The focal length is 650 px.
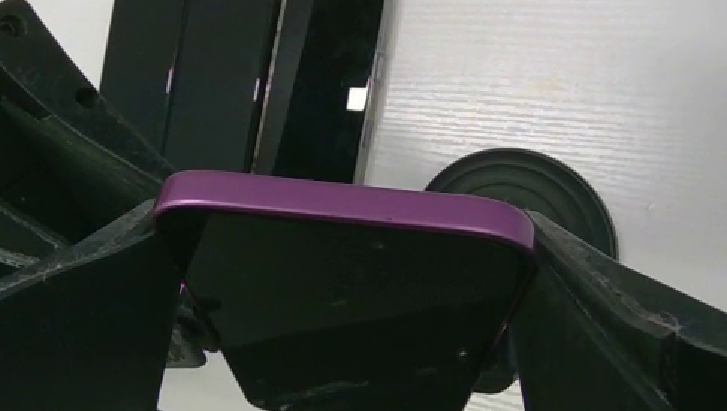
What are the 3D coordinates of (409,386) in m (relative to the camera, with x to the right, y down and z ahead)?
(0.012, 0.047, 0.176)

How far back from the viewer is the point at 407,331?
0.146 m

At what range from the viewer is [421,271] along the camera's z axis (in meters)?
0.123

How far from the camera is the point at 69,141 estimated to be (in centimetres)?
18.8

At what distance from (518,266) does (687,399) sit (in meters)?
0.049

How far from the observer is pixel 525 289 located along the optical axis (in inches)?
4.94

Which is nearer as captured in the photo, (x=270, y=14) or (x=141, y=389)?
(x=141, y=389)

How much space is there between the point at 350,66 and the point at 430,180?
8.6 centimetres

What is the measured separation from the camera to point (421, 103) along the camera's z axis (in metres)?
0.384

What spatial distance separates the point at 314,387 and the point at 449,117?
22.6cm

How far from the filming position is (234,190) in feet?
0.371

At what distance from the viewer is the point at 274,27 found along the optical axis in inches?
16.50

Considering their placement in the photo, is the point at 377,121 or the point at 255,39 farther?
the point at 255,39

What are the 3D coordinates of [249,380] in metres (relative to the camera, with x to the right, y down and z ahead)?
(-0.032, 0.049, 0.186)

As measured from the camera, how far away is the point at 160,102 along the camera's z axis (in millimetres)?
450

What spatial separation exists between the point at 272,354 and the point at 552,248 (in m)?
0.082

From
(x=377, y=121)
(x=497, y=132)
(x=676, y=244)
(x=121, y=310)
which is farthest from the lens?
(x=377, y=121)

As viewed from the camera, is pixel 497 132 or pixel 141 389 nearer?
pixel 141 389

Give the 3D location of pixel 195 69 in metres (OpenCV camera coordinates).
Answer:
(-0.117, -0.094, 0.439)

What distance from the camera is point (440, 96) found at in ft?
1.246

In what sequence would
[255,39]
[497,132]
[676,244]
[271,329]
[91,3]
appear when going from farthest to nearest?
[91,3] > [255,39] > [497,132] > [676,244] > [271,329]

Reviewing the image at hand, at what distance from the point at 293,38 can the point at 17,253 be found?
279 mm

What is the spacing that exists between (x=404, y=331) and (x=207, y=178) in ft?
0.191
